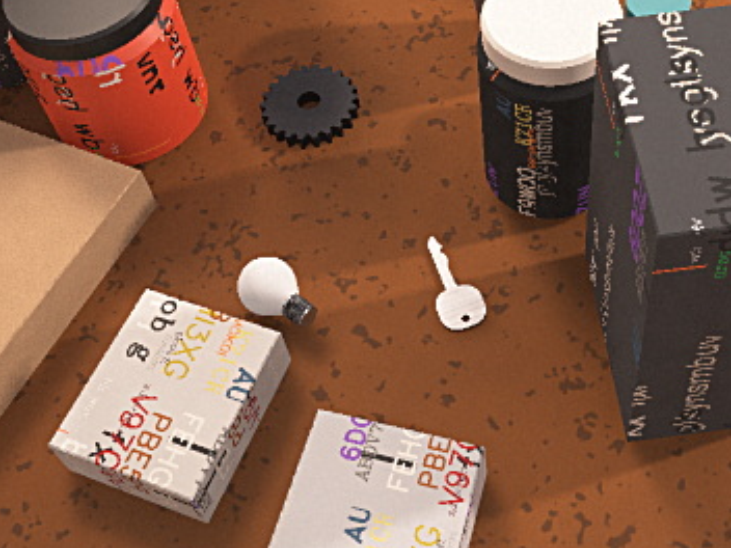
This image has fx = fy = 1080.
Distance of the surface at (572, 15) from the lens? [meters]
Around 0.450 m.

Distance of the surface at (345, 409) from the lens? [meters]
Around 0.495 m.

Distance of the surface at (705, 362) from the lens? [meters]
Around 0.410 m.

